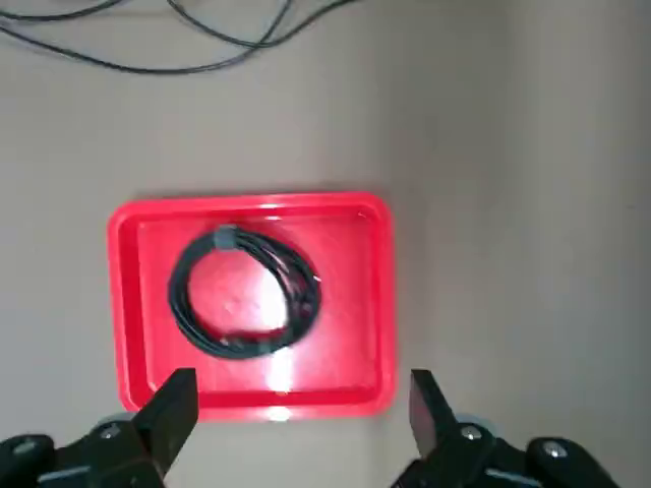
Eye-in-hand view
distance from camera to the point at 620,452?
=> Around 50 cm.
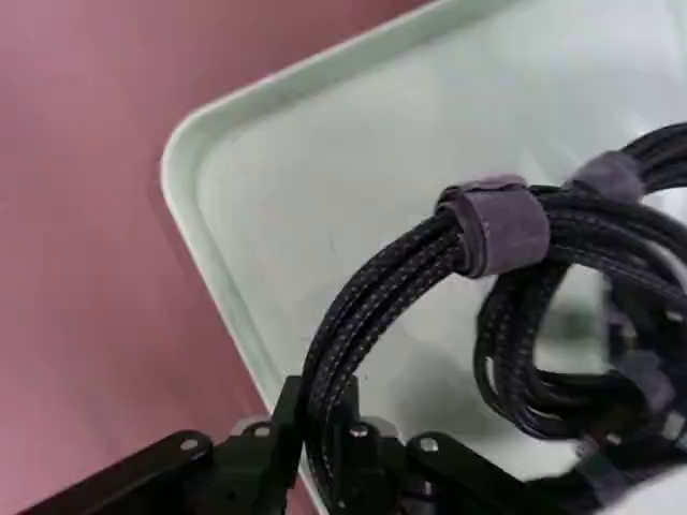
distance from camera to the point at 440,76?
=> Around 20 cm.
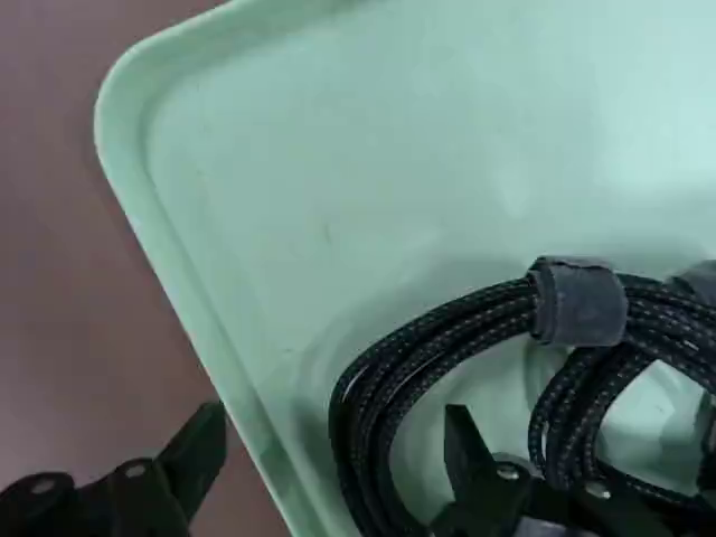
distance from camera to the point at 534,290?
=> Around 15 cm.
